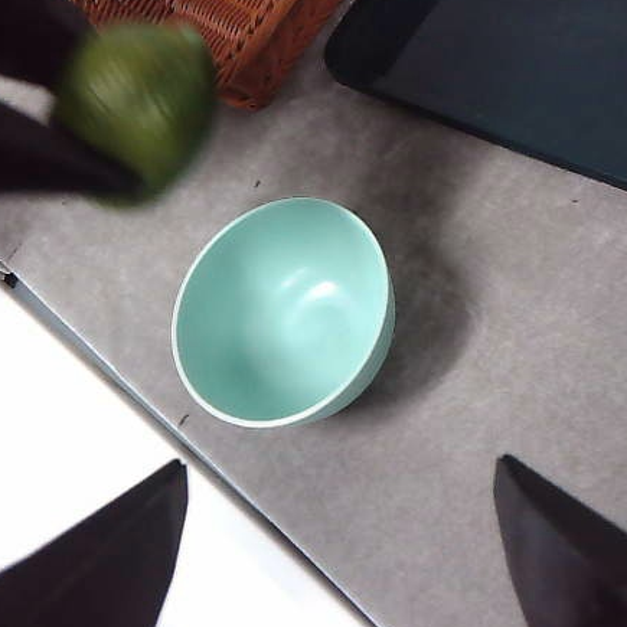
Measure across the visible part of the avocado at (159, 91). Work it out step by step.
Actual size ≈ 4.8 cm
Opposite edges: (81, 139), (211, 60)
Apparent size = sqrt((211 - 81)^2 + (139 - 60)^2) = 152 px
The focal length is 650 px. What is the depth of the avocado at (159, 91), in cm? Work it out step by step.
Distance from the camera = focal length * actual size / apparent size = 650 * 4.8 / 152 = 20.5 cm
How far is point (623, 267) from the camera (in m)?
0.314
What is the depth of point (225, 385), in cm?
33.7
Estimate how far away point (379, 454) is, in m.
0.333
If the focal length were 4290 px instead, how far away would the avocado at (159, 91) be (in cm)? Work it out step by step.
Distance from the camera = focal length * actual size / apparent size = 4290 * 4.8 / 152 = 135.5 cm
